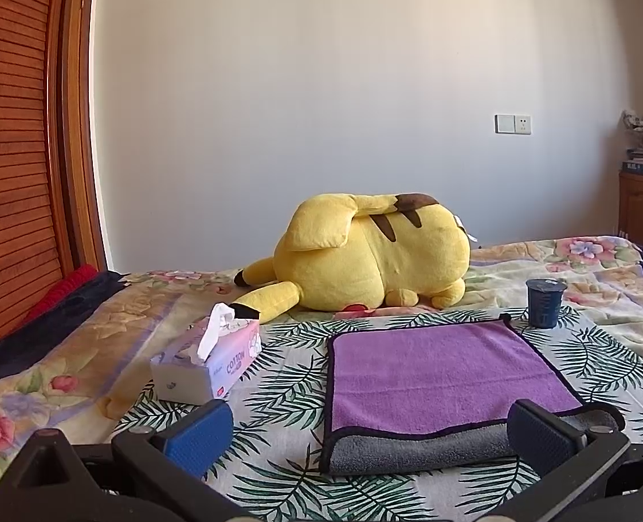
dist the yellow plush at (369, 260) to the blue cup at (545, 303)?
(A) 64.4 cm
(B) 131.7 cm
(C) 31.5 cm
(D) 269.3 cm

(C) 31.5 cm

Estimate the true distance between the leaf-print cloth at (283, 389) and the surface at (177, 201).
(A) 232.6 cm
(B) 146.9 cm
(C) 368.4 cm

(B) 146.9 cm

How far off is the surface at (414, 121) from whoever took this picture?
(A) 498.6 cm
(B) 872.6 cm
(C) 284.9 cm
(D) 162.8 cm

(D) 162.8 cm

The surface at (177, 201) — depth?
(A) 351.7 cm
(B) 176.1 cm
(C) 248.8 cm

(B) 176.1 cm

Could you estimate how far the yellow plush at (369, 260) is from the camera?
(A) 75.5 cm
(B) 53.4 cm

(A) 75.5 cm

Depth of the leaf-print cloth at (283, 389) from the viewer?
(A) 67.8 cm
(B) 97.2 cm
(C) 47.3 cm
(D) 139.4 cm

(C) 47.3 cm

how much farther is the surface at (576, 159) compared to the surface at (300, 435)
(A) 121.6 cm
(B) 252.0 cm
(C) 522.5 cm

(A) 121.6 cm

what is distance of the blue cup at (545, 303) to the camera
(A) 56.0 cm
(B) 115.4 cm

(A) 56.0 cm

